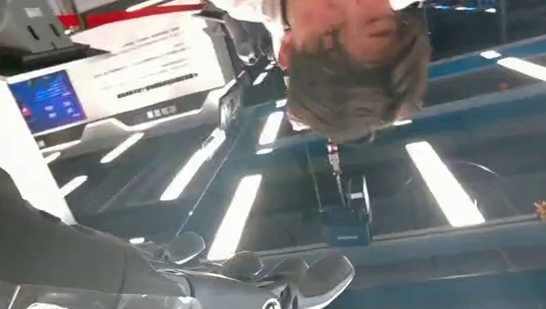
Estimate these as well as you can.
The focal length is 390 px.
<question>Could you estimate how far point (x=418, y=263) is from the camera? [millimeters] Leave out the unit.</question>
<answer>2386</answer>
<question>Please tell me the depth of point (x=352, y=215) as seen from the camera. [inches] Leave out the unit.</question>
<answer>84.7</answer>
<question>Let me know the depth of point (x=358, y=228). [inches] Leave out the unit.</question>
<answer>84.2</answer>
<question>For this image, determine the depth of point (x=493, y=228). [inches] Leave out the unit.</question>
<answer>90.5</answer>
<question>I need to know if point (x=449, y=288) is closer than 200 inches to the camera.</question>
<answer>Yes</answer>
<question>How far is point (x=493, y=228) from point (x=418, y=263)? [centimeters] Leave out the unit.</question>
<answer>46.6</answer>
